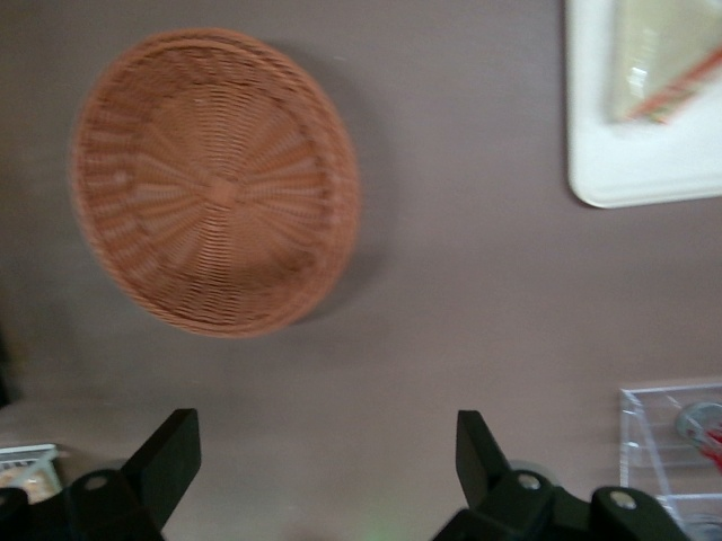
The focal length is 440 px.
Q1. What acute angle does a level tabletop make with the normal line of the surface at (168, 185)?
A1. 88 degrees

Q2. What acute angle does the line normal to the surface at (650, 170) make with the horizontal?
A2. 89 degrees

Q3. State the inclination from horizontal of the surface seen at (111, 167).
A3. 51 degrees

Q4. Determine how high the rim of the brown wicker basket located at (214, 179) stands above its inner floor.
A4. 45 mm

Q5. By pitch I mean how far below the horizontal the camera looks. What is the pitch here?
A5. 73 degrees

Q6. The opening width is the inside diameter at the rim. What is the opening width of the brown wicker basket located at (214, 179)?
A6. 274 mm

